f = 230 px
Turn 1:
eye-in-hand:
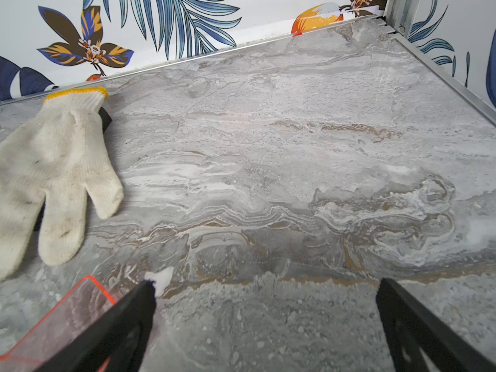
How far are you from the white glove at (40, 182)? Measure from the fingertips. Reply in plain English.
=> The gap between the jaw tips and the white glove at (40, 182) is about 0.239 m.
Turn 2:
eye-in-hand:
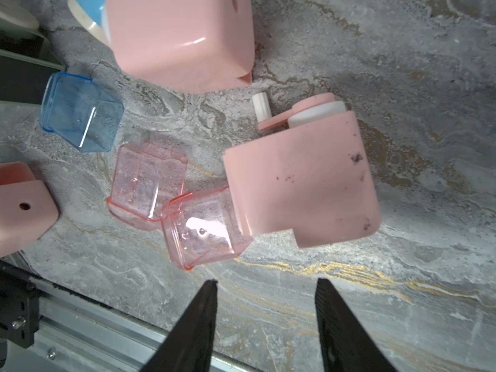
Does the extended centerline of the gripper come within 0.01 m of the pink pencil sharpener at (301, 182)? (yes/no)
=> No
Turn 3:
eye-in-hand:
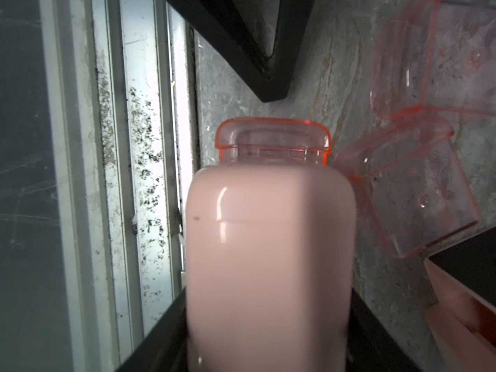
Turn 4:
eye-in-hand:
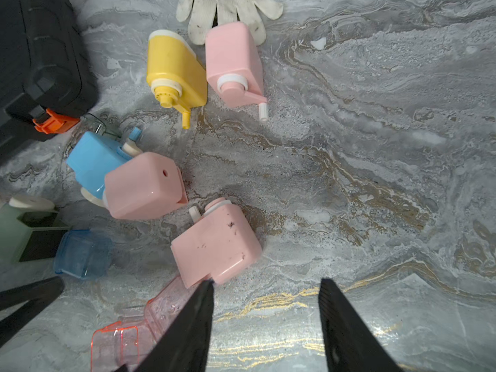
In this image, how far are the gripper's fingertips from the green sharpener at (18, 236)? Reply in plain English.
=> The distance separating the green sharpener at (18, 236) from the fingertips is 0.386 m.
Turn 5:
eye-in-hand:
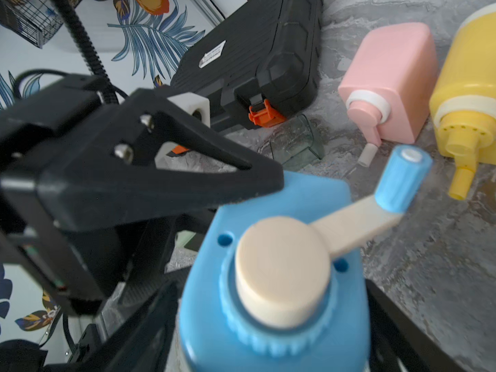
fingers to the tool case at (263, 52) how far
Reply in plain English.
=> Measured from the fingertips, the tool case at (263, 52) is 0.297 m away.
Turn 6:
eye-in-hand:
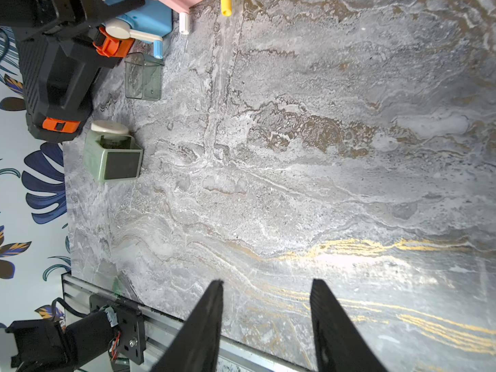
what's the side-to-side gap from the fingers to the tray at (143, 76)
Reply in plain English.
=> To line the gripper up with the tray at (143, 76), it needs to move 0.198 m to the left.
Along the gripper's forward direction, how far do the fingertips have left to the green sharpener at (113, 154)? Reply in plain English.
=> Depth-wise, along the approach, the green sharpener at (113, 154) lies in front of the fingers by 0.227 m.
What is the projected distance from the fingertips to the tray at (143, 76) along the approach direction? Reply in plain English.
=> Looking down the gripper's axis, the fingertips are behind the tray at (143, 76) by 0.313 m.
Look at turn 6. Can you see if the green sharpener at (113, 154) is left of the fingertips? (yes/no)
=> Yes
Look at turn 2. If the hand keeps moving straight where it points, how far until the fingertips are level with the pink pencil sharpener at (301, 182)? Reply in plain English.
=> The forward distance from the fingertips along the tool axis to the pink pencil sharpener at (301, 182) is 0.042 m.
